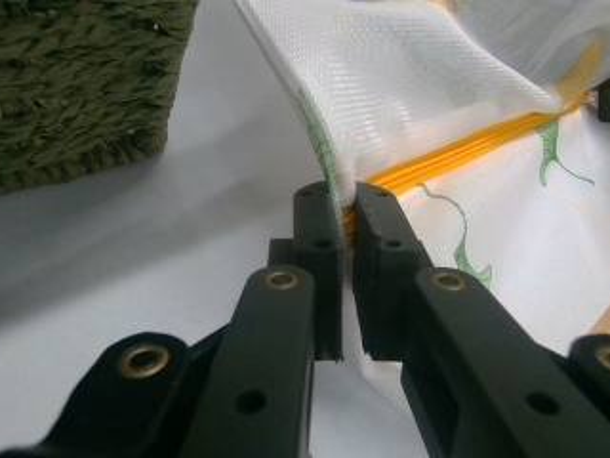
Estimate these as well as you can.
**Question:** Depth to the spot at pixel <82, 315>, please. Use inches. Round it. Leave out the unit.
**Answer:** 4

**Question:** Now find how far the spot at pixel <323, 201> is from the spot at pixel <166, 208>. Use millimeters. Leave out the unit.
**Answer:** 51

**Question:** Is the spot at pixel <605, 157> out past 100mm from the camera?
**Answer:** yes

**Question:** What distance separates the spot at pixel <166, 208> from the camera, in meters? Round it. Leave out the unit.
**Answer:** 0.12

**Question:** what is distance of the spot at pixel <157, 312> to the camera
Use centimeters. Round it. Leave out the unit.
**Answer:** 11

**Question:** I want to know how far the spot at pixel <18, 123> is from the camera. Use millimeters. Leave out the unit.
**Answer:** 88

